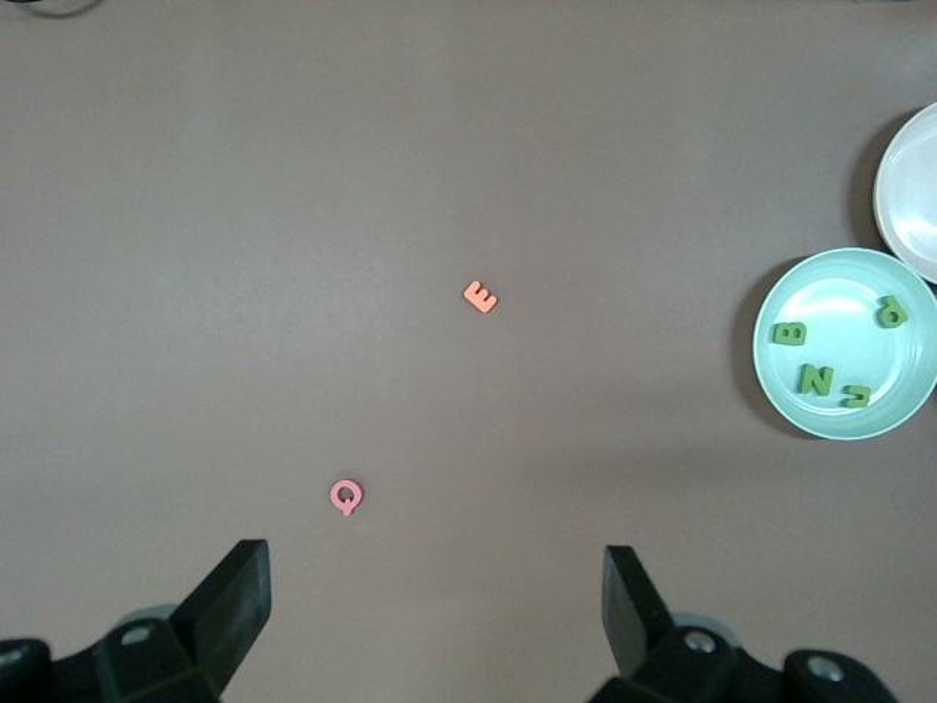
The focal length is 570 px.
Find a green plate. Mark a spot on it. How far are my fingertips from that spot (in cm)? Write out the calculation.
Where the fingertips would meet: at (437, 572), depth ≈ 16.4 cm
Green plate: at (841, 330), depth ≈ 60.1 cm
Forward = object depth - fingertip depth = 60.1 - 16.4 = 43.7 cm
Right of the fingertips ≈ 40.3 cm
Down from the fingertips ≈ -9.2 cm
Distance = sqrt(forward^2 + right^2 + down^2) = sqrt(43.7^2 + 40.3^2 + (-9.2)^2) = 60.2 cm
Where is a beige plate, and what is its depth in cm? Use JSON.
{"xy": [915, 192], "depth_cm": 59.1}
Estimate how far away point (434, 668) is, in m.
0.623
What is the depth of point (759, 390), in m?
0.608
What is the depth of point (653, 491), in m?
0.613
